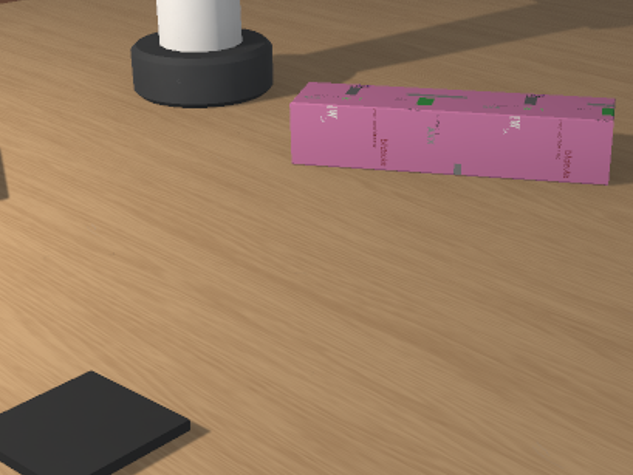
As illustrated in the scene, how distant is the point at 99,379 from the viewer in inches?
19.32

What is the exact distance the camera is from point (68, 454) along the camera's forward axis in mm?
441

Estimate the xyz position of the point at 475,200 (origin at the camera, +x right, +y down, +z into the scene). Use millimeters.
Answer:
(89, -21, 675)

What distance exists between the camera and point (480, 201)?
2.208ft

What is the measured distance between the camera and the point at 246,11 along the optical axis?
3.649ft

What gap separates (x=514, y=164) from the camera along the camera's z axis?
700 mm

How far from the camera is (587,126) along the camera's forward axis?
68.1cm

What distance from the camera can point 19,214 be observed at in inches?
26.39

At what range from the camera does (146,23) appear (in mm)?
1074

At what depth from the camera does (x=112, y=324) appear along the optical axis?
0.55 m

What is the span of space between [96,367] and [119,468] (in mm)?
79

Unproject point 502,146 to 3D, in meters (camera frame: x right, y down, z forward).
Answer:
(0.107, -0.053, 0.698)

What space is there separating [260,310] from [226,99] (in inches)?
12.40

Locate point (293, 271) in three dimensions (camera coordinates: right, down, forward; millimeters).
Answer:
(-11, 17, 594)
